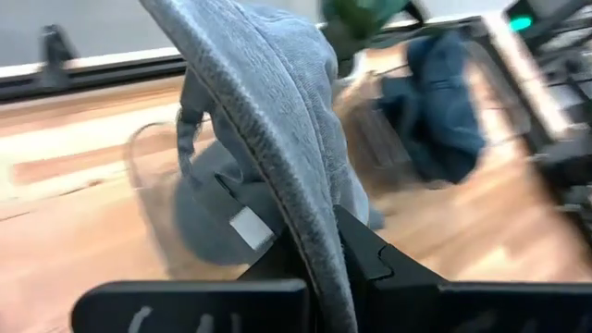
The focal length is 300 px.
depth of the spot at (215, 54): 0.061 metres.
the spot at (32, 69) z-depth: 0.321 metres.
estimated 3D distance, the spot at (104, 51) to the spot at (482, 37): 0.760 metres.
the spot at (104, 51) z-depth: 0.381 metres.
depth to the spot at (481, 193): 0.542 metres.
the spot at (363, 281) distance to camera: 0.063 metres.
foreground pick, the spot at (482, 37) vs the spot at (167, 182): The spot at (167, 182).
